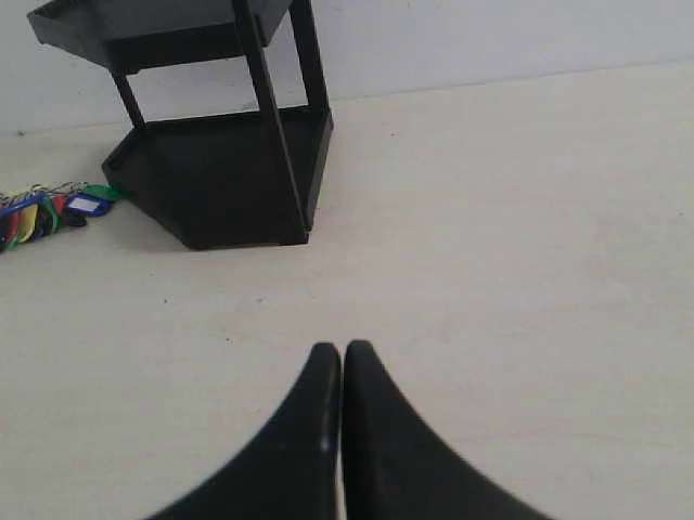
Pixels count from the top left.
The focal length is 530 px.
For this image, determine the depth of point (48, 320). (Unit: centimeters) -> 42.2 centimeters
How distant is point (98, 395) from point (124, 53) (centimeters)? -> 22.3 centimeters
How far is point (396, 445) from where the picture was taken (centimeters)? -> 7.6 centimeters
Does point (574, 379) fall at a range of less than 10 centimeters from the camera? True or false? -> false
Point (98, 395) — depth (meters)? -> 0.352 meters
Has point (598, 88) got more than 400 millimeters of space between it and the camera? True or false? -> true
